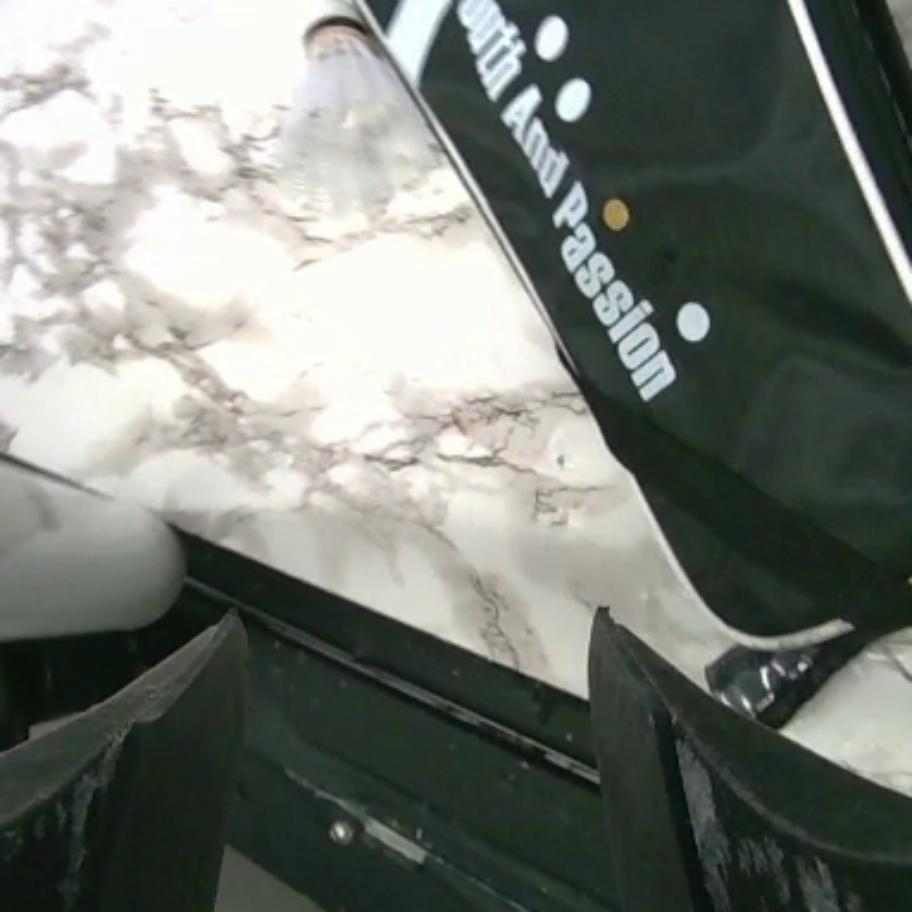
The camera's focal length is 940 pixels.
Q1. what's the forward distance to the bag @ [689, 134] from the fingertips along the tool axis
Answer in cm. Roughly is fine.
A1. 16

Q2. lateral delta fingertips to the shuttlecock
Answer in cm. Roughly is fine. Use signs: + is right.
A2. -3

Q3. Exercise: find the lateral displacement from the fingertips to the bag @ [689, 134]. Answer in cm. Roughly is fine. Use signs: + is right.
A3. +7

